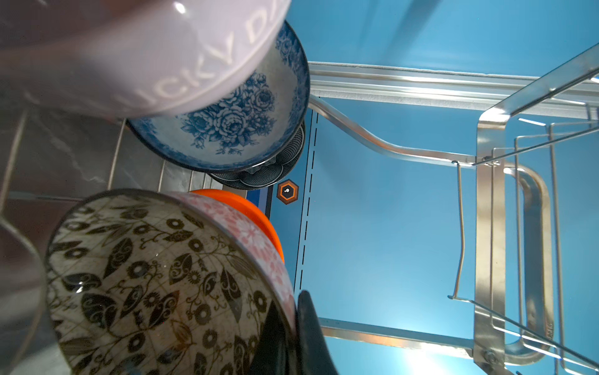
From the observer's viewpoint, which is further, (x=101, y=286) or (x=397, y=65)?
(x=397, y=65)

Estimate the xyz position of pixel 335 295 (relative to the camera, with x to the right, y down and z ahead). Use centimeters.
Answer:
(8.2, 20.2, 40.5)

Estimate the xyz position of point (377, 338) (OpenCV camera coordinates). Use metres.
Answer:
(0.092, 0.157, 0.227)

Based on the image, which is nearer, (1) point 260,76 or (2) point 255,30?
(2) point 255,30

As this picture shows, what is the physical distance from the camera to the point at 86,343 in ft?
0.334

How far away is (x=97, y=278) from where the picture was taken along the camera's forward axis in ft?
0.347

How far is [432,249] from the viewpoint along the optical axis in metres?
0.397

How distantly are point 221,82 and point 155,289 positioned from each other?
117 millimetres

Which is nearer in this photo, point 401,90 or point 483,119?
point 483,119

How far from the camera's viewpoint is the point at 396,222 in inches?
15.98

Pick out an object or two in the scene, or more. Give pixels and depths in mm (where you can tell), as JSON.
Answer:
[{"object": "leaf-patterned bowl", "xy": [146, 276], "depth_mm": 119}, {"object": "lilac bowl", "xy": [146, 58], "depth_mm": 45}, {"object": "orange bowl", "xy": [260, 214]}]

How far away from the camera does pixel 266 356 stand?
61 millimetres

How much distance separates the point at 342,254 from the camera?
16.13 inches

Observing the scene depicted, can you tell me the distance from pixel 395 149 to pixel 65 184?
0.963 feet

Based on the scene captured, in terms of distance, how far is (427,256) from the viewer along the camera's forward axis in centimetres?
39.7

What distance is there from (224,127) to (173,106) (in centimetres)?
11.8

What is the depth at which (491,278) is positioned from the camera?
0.700ft

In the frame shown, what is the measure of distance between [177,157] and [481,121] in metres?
0.318
